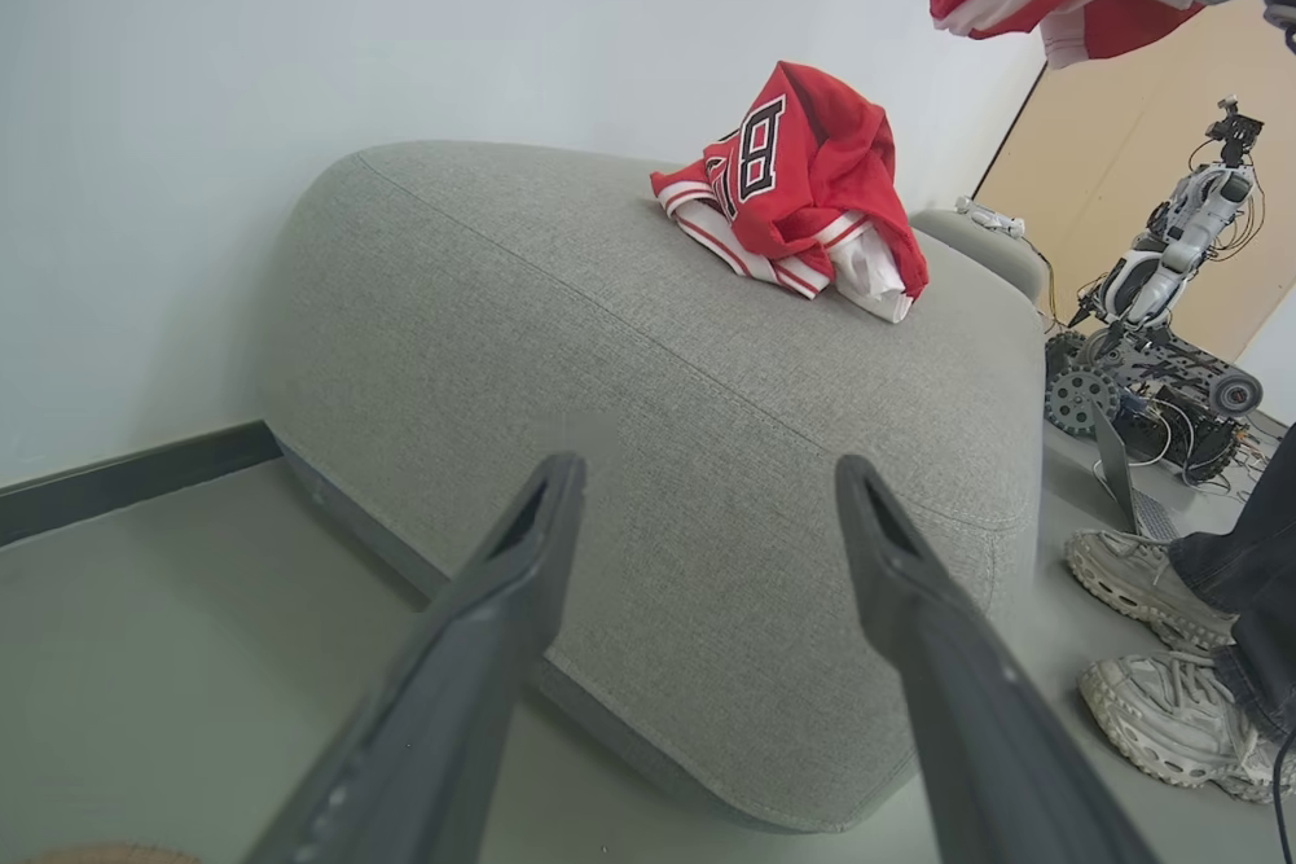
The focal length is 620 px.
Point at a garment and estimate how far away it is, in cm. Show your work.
Location: (783, 198)
Edges: (733, 131), (926, 283)
Span in the image = √((926 - 733)² + (283 - 131)²) = 246 px
Physical span ≈ 16.1 cm
Depth = focal length × physical span / span in the image = 620 × 16.1 / 246 = 40.6 cm
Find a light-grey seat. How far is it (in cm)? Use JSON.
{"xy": [508, 324], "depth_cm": 35.3}
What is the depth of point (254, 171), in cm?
43.5
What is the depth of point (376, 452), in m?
0.420
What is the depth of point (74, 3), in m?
0.301
